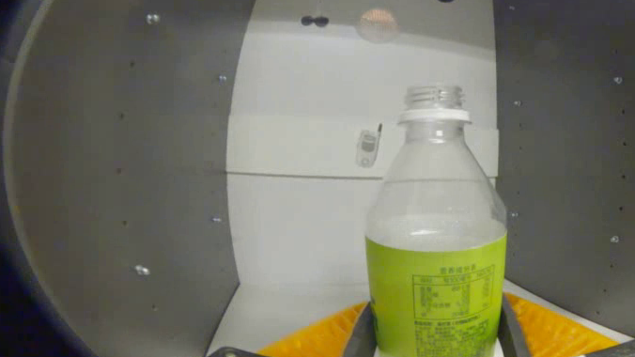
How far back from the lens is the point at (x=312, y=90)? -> about 0.374 m
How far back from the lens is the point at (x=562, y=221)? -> about 0.240 m
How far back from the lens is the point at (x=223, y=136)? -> about 0.361 m
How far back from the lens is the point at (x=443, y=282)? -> about 0.097 m
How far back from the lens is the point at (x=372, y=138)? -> about 0.378 m
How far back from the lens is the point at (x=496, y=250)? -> about 0.098 m
